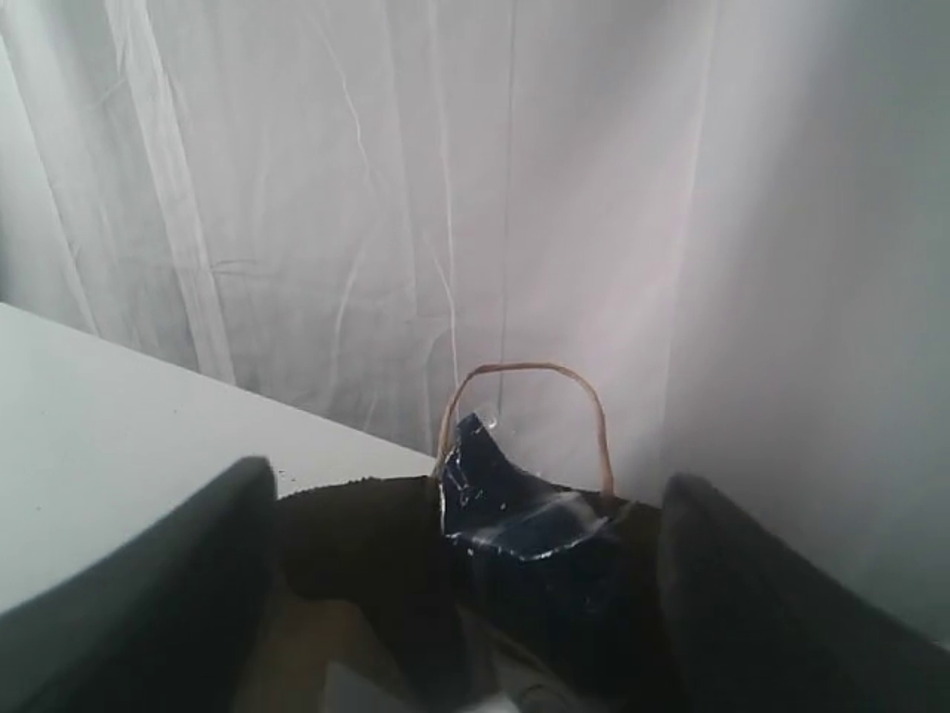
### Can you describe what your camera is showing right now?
Between my two dark, blurry gripper fingers I see a dark container with a thin brown handle and a shiny dark blue wrapper in it, with a white surface and pale hanging fabric behind.

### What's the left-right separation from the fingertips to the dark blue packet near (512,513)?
1.6 centimeters to the right

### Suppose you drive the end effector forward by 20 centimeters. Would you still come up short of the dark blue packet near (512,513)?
no

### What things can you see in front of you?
I can see a dark container with a thin brown loop handle, a shiny dark blue wrapper, some tan and white pieces, a white surface, a pale curtain and my gripper fingers.

